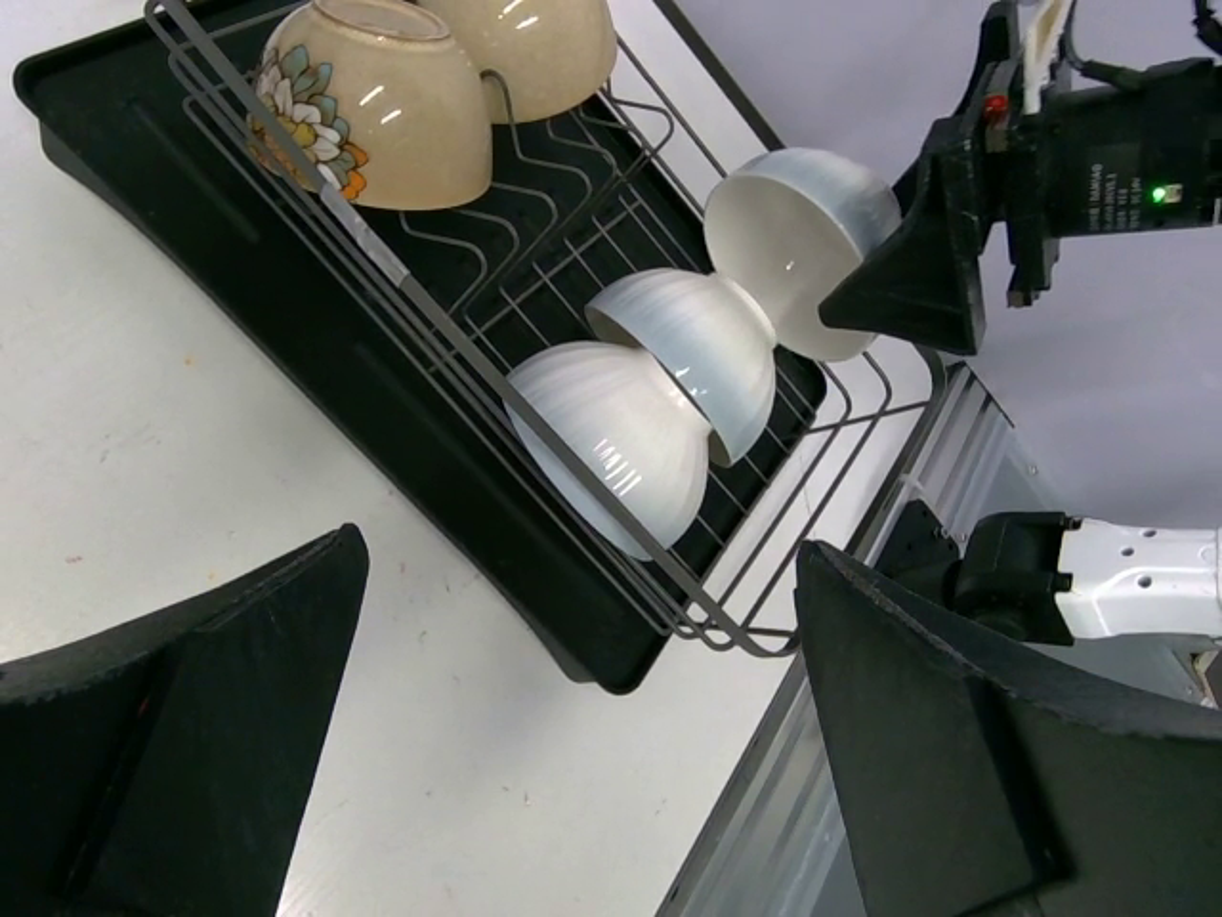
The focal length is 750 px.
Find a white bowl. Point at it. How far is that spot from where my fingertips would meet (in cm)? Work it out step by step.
Where the fingertips would meet: at (578, 552), depth: about 14.9 cm
White bowl: at (697, 323), depth: about 35.6 cm
Ahead = object depth - fingertip depth = 35.6 - 14.9 = 20.7 cm
Right of the fingertips: about 4.9 cm
Down from the fingertips: about -8.4 cm
Total distance = sqrt(ahead^2 + right^2 + down^2) = sqrt(20.7^2 + 4.9^2 + (-8.4)^2) = 22.9 cm
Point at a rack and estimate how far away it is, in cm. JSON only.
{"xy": [472, 287], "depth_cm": 34.6}
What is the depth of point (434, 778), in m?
0.387
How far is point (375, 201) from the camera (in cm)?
32.2
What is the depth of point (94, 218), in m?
0.366
